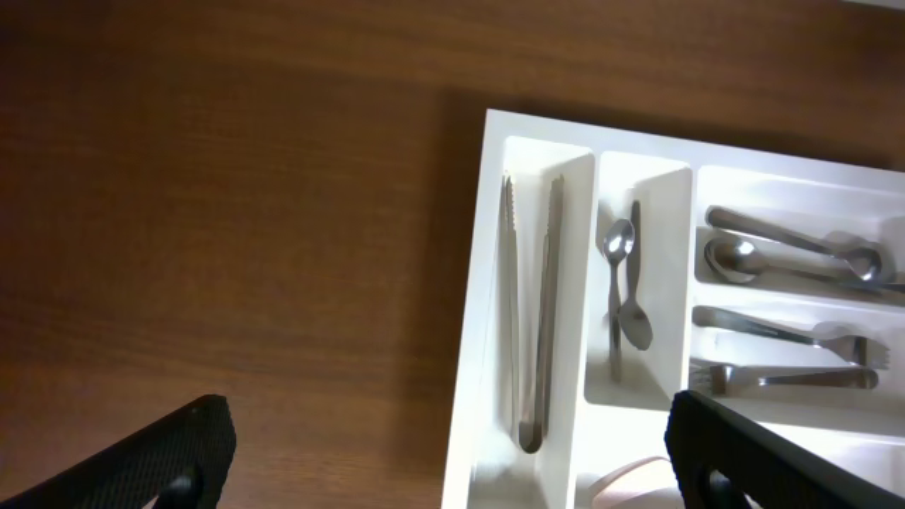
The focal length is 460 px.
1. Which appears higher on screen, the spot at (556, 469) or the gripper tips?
The gripper tips.
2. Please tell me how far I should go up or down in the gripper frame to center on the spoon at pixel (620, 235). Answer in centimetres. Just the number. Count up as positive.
-8.8
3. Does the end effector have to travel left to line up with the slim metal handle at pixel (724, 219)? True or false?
False.
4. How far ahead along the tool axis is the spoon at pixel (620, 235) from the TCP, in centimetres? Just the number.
29.7
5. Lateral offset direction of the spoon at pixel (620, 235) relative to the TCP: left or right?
right
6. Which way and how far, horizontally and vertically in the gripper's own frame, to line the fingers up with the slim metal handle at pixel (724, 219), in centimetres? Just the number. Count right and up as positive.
24.7, -8.2
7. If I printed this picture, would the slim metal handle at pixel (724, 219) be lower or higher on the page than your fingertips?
Higher.
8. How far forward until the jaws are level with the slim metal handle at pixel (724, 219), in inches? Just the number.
12.6
